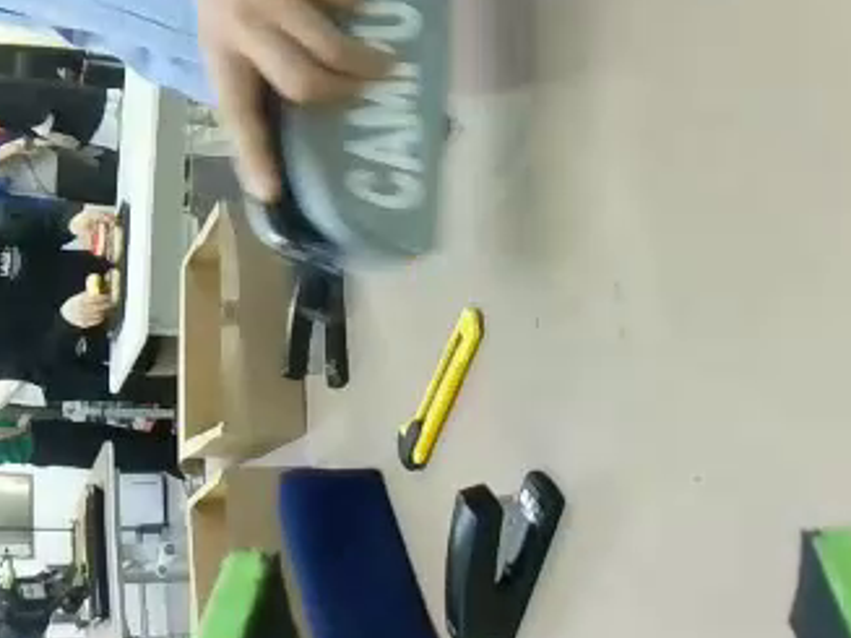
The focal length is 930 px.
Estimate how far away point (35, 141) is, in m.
4.943
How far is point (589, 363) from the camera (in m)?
0.495
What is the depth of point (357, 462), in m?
0.773
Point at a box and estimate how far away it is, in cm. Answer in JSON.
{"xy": [238, 407], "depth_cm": 86.9}
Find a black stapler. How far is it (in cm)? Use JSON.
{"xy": [485, 589], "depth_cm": 51.3}
